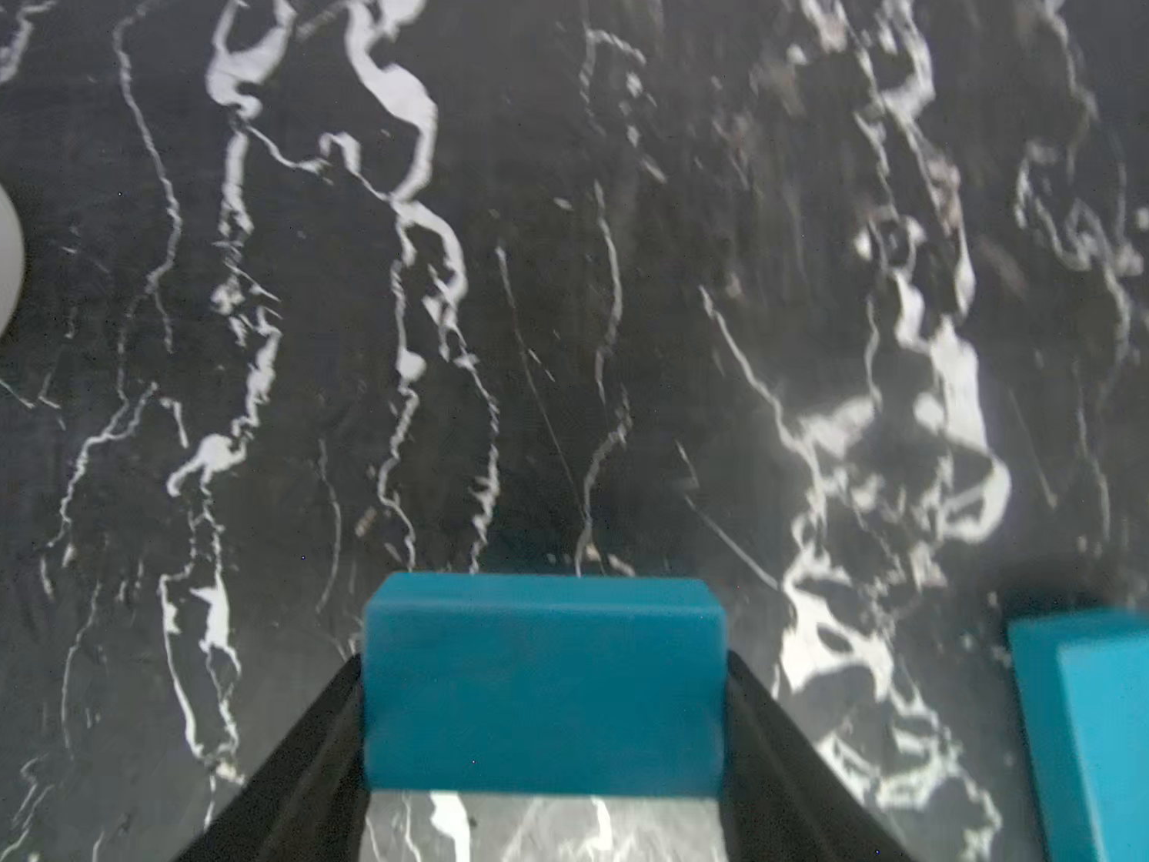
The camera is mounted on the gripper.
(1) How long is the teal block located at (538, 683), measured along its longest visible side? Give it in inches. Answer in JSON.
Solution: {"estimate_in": 2.2}
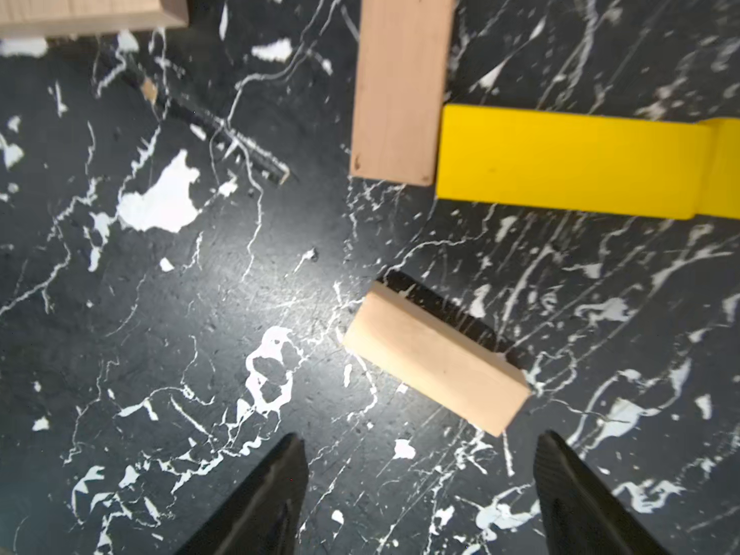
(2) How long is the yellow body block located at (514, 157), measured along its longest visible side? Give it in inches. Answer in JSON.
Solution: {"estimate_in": 3.5}
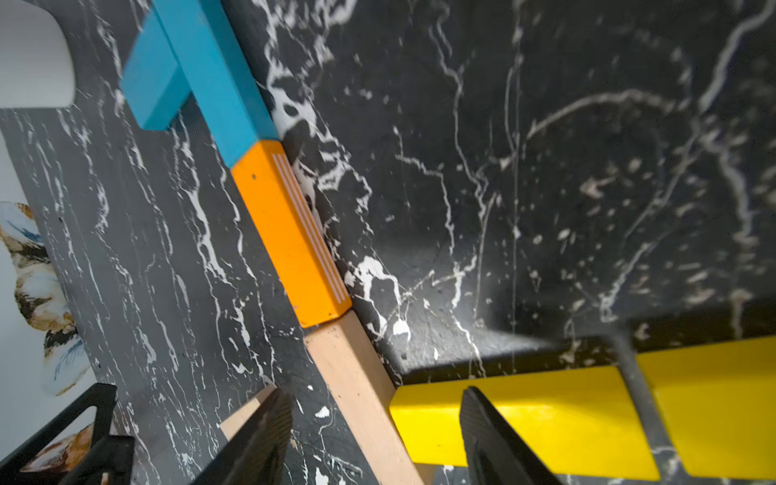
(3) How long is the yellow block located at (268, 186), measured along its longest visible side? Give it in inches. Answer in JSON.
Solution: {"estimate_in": 3.3}
